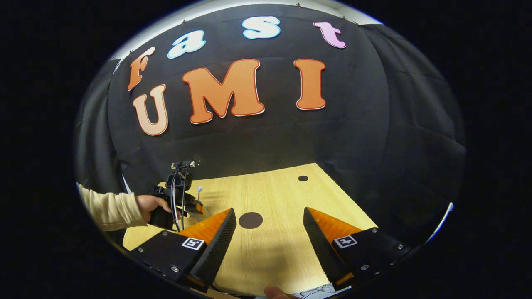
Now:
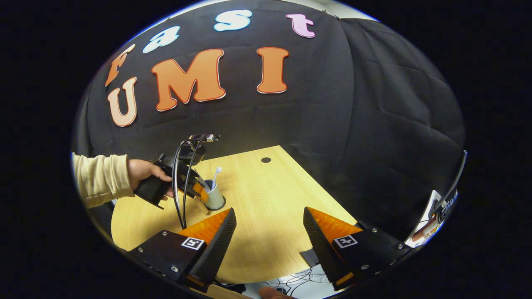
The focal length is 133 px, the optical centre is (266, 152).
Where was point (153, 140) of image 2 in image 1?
[185, 152]
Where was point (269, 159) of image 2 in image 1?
[306, 178]
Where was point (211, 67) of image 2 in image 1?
[248, 79]
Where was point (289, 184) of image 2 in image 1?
[327, 205]
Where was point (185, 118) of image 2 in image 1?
[221, 133]
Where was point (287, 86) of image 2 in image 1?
[326, 102]
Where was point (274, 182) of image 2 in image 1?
[313, 203]
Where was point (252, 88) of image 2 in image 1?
[291, 103]
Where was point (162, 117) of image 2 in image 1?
[196, 130]
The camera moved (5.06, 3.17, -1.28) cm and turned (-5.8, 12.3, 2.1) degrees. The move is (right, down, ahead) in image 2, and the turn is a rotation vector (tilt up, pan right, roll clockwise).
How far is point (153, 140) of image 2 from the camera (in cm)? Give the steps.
Same point in image 1: (185, 152)
Lens distortion: too large to triangulate
Estimated depth ≈ 54.3 cm
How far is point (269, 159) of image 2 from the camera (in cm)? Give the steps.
Same point in image 1: (306, 178)
Lens distortion: small
Without the rotation = (306, 178) rotated by (5.8, -12.3, -2.1) degrees = (277, 163)
Shift in x = 277 - 269 = 8 px, too small to triangulate
Estimated depth ≈ 69.8 cm
